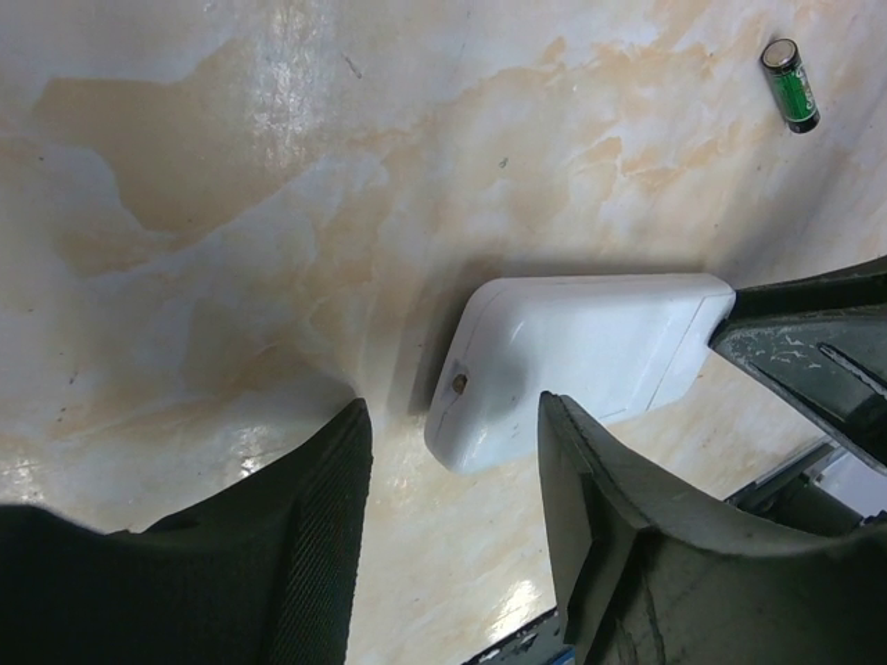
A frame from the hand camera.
The approach depth from the fingertips to the battery is about 96 mm.
The horizontal offset in the image from the tool tip to the battery is 96 mm to the right.
